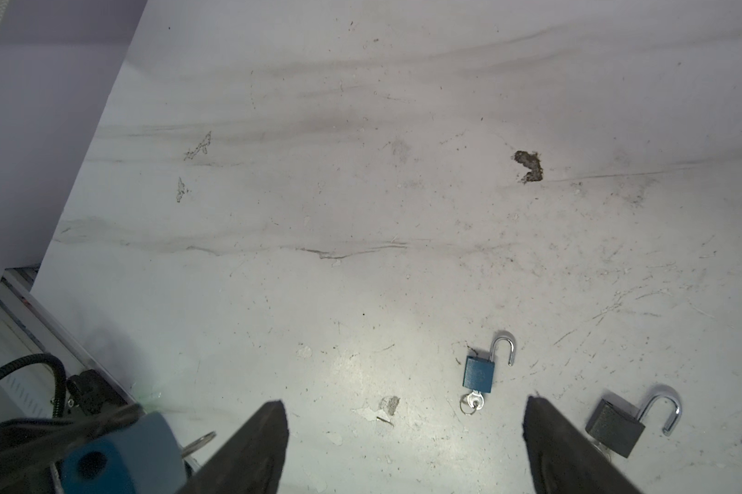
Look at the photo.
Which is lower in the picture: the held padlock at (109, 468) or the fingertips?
the held padlock at (109, 468)
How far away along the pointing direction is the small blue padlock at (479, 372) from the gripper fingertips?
13.0 centimetres
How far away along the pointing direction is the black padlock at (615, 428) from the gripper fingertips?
9.1 centimetres
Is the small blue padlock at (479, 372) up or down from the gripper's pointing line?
down
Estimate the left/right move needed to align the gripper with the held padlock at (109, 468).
7.8 centimetres left
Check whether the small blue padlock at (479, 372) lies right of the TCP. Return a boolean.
true
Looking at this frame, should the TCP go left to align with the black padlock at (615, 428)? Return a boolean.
false
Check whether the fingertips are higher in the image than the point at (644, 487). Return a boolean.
true
